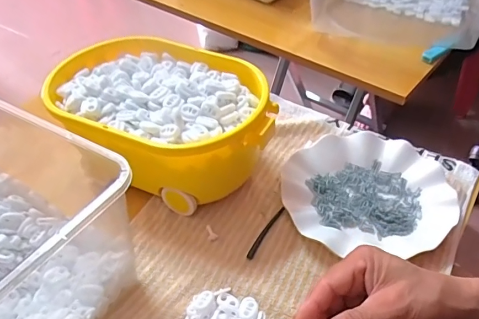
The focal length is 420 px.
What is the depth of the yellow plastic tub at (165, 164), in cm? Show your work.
Opposite edges: (81, 50), (241, 186)
True size ~ 23.7 cm
Size in the image = sqrt((241 - 81)**2 + (186 - 50)**2) = 210 px
Distance = focal length * true size / size in the image = 420 * 23.7 / 210 = 47.4 cm
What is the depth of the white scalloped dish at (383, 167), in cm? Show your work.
Opposite edges: (280, 195), (457, 195)
True size ~ 19.9 cm
Size in the image = 457 - 280 = 177 px
Distance = focal length * true size / size in the image = 420 * 19.9 / 177 = 47.2 cm
